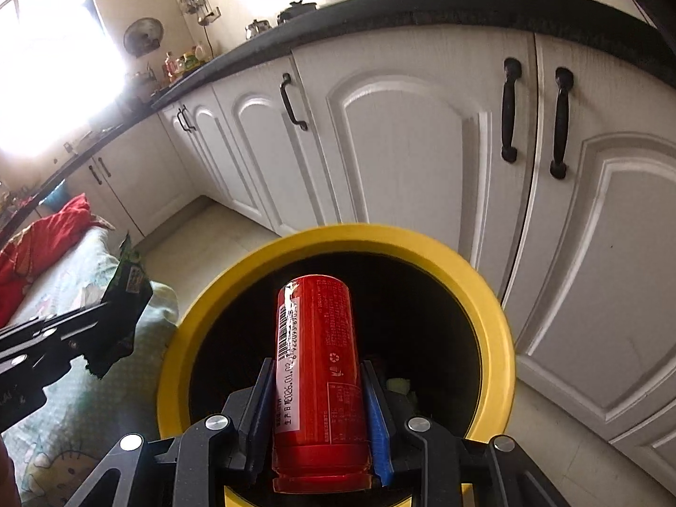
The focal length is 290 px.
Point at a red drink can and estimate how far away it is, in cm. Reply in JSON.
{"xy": [317, 365], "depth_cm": 10.2}
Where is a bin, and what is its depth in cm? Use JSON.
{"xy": [494, 327], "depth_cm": 16.8}
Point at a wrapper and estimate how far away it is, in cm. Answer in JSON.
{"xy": [130, 270], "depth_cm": 12.7}
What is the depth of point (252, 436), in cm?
7.6
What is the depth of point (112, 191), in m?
1.189
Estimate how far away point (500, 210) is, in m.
0.321
